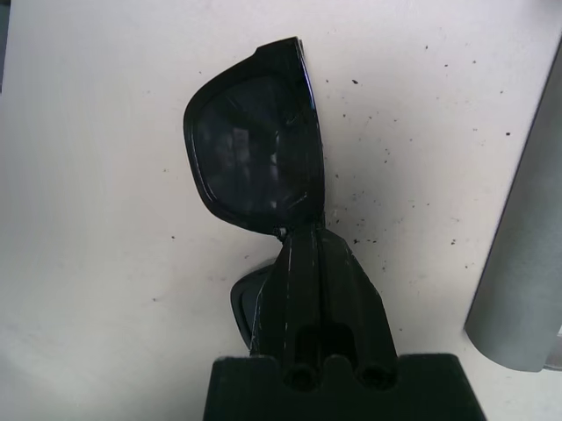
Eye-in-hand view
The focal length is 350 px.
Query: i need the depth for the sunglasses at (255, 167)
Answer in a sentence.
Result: The photo places the sunglasses at (255, 167) at a depth of 133 millimetres.
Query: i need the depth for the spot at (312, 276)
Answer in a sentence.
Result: The photo places the spot at (312, 276) at a depth of 96 millimetres.
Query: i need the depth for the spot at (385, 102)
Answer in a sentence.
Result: The photo places the spot at (385, 102) at a depth of 142 millimetres.
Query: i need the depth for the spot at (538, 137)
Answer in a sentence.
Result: The photo places the spot at (538, 137) at a depth of 136 millimetres.
